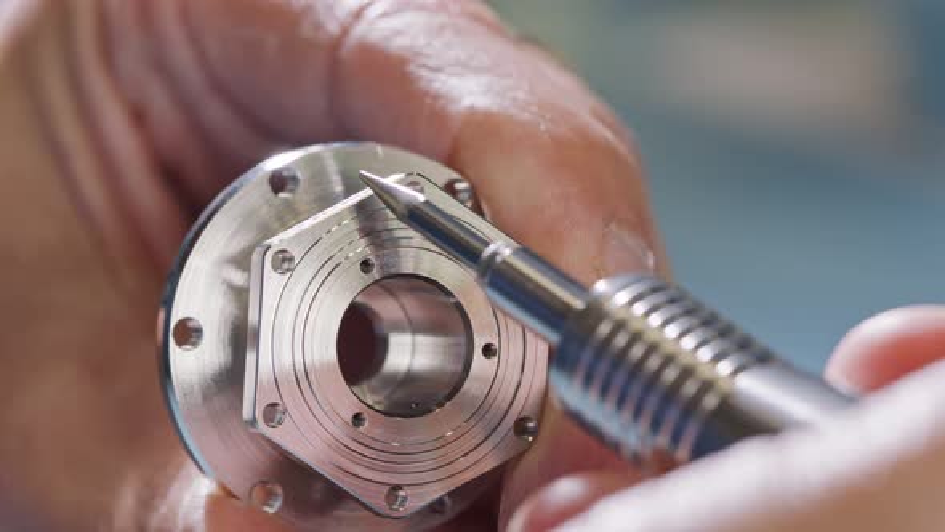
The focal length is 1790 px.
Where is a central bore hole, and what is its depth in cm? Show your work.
Location: (404, 346)
Opposite edges: (401, 276), (407, 417)
Apparent size = √((407 - 401)² + (417 - 276)²) = 141 px
Physical size ≈ 1.8 cm
Distance from the camera = focal length · physical size / apparent size = 1790 · 1.8 / 141 = 22.9 cm
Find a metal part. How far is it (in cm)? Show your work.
Location: (630, 345)
Opposite edges: (361, 177), (822, 422)
Apparent size = √((822 - 361)² + (422 - 177)²) = 522 px
Physical size ≈ 4.8 cm
Distance from the camera = focal length · physical size / apparent size = 1790 · 4.8 / 522 = 16.5 cm
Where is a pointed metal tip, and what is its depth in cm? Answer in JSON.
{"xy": [391, 193], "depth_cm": 19.5}
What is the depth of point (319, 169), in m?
0.213
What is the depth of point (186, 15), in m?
0.280
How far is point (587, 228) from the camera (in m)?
0.219
